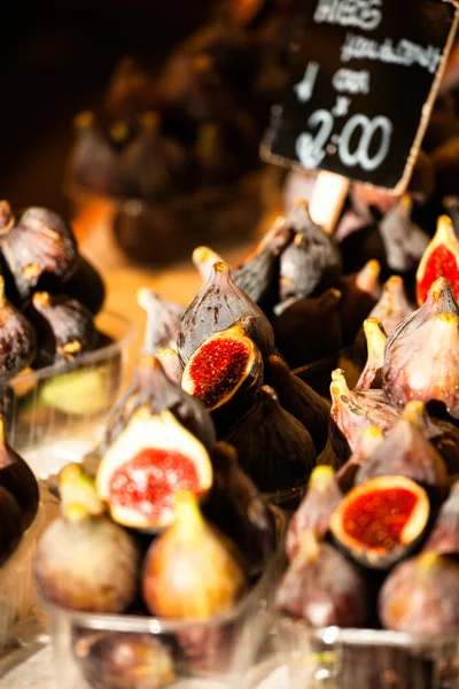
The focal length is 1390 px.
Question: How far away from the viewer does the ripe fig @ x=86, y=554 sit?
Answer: 564 mm

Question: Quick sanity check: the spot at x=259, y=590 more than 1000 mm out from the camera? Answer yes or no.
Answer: No

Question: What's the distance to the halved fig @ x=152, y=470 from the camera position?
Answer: 596 mm

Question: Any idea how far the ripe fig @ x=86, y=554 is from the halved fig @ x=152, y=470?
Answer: 51 mm

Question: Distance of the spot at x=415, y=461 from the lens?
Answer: 590 mm

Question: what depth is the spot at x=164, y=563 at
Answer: 559 mm

